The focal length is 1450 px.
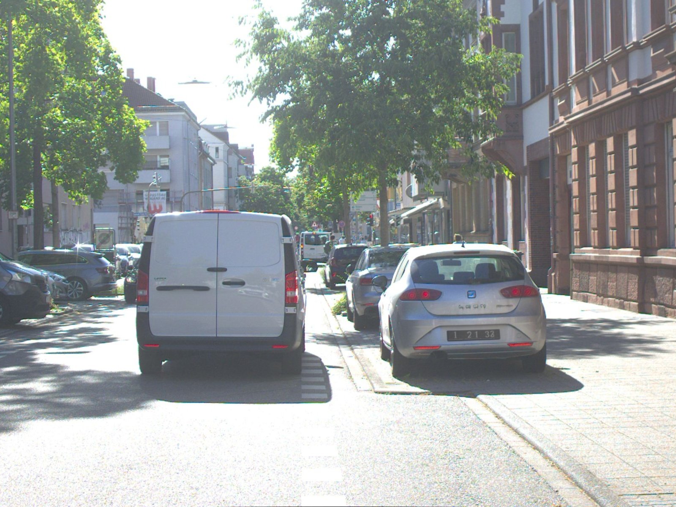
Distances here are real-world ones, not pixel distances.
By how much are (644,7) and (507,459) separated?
745 inches

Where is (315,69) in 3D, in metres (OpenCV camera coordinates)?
(-0.45, -3.74, 29.49)

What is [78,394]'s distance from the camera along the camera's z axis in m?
14.3

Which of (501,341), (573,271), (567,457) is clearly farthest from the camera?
(573,271)

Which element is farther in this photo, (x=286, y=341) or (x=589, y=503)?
(x=286, y=341)

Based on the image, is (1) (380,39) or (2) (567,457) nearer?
(2) (567,457)

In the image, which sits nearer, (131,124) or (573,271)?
(573,271)

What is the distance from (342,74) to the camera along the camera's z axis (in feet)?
98.2

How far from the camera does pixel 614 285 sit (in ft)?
99.5

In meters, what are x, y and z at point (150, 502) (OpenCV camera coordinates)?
(-1.07, 1.41, 8.28)

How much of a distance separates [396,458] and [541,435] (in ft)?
5.47

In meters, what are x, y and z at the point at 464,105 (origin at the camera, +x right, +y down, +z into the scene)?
(2.74, -3.17, 31.27)

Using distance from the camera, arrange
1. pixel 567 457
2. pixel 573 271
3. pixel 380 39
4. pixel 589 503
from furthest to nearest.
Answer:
1. pixel 573 271
2. pixel 380 39
3. pixel 567 457
4. pixel 589 503

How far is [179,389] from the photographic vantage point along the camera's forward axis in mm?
14880

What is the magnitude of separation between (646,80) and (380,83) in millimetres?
6664

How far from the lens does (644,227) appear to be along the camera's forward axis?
1134 inches

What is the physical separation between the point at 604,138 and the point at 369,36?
223 inches

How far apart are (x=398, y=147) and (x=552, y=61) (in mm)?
11491

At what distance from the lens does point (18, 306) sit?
2739 centimetres

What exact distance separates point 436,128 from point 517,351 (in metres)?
13.2

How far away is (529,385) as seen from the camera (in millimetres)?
15246

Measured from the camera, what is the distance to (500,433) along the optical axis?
37.7ft

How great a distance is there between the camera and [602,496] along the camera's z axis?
8.66m
